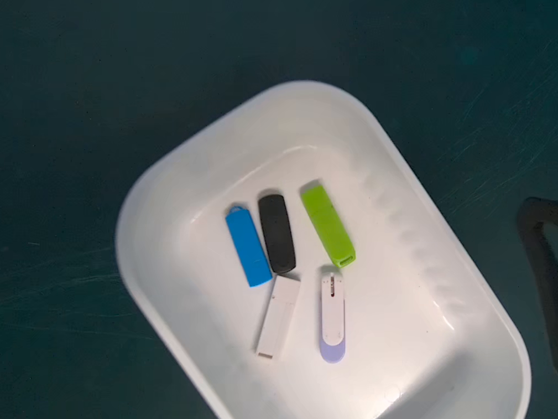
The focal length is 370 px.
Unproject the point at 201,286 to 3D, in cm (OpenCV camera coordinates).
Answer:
(-4.8, 4.8, 26.5)

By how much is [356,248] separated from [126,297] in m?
0.16

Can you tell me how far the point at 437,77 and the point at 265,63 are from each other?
0.13 metres

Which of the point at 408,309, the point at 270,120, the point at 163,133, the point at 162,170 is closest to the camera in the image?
the point at 162,170

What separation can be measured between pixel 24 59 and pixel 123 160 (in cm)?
8.8

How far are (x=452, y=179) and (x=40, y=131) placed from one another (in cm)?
28.7

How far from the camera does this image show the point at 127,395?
0.27m

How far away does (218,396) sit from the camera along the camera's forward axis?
20.7 cm

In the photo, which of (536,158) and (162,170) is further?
(536,158)

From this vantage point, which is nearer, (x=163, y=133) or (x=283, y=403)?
(x=283, y=403)

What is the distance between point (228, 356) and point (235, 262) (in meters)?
0.06

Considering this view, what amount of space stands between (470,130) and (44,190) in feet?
0.99

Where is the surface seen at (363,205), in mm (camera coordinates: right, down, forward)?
(63, -2, 266)

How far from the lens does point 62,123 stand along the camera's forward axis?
28.7 cm

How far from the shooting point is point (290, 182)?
270 mm

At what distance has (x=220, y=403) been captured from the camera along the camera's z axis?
20.3 centimetres

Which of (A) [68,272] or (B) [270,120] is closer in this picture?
(B) [270,120]

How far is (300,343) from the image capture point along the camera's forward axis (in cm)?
26.3

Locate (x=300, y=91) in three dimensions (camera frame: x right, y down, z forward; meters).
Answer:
(0.014, -0.064, 0.218)

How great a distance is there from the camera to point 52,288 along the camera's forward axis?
27.9cm

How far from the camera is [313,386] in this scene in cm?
26.0

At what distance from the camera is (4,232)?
0.28 m

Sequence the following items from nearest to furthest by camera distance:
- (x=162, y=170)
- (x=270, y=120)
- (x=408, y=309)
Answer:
(x=162, y=170), (x=270, y=120), (x=408, y=309)
